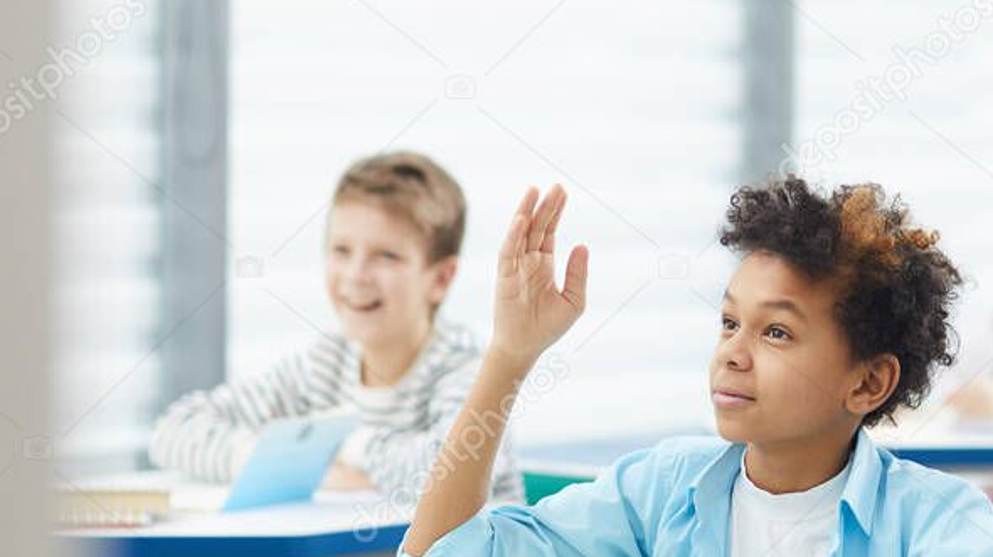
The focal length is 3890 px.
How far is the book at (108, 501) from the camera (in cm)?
530.1
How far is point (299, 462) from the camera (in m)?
5.578
